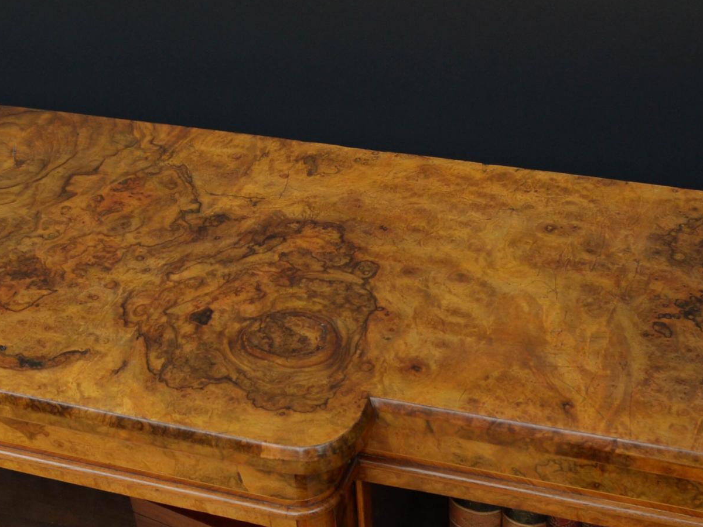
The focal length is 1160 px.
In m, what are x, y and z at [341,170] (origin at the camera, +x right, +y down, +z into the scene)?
(-0.01, -0.12, 1.48)

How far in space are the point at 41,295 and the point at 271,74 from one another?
0.58 metres

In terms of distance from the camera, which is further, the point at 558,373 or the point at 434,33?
the point at 434,33

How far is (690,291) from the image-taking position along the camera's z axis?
1.28m

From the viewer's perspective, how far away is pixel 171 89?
181cm

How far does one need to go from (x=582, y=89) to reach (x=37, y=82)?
34.3 inches

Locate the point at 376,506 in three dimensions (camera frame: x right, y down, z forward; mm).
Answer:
(30, 292, 1389)

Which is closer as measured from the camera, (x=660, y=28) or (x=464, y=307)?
(x=464, y=307)

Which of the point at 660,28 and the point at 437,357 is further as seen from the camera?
the point at 660,28

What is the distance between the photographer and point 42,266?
1363 millimetres

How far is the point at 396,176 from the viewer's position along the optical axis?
4.81 feet

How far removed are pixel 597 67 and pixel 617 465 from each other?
2.08 ft

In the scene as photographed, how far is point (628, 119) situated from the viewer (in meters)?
1.61

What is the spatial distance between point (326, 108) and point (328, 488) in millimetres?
713

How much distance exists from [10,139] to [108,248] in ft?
1.01

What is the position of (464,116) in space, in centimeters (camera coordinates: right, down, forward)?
(16, -21, 168)

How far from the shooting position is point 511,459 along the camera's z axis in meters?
1.18

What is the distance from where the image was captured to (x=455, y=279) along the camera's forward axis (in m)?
1.31

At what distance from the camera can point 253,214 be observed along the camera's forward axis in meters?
1.43

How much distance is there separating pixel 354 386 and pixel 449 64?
62 cm

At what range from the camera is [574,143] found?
5.41 ft
